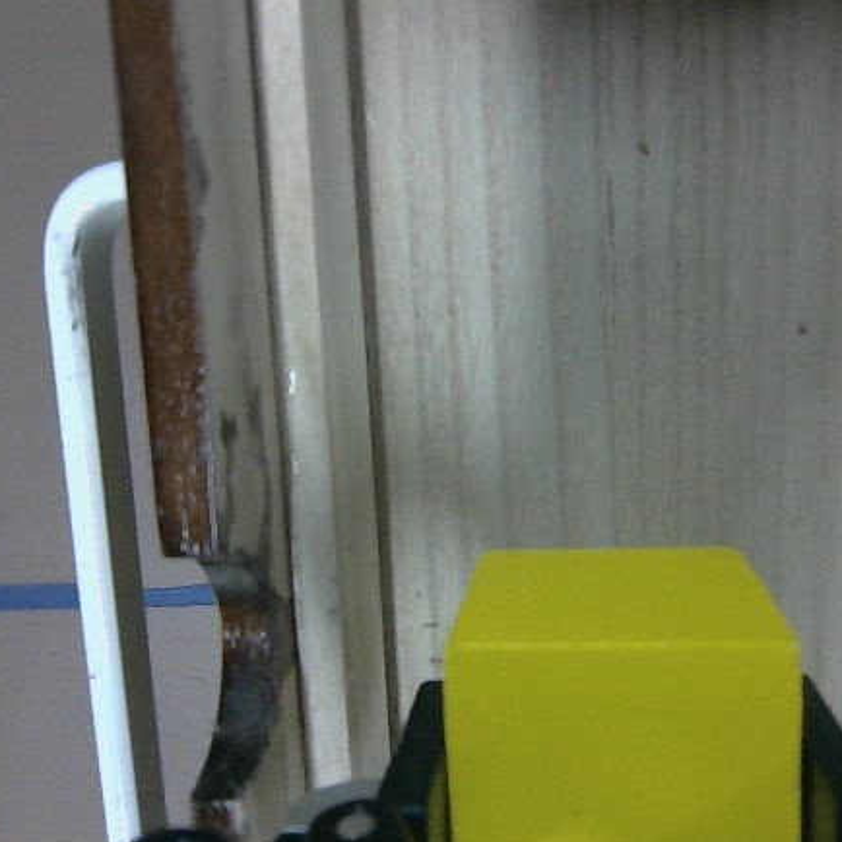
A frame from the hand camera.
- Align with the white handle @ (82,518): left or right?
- Left
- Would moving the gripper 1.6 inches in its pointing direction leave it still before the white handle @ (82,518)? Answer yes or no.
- No
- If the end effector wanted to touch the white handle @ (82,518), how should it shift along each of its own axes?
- Left: 4.1 inches; up: 1.3 inches; forward: 0.8 inches
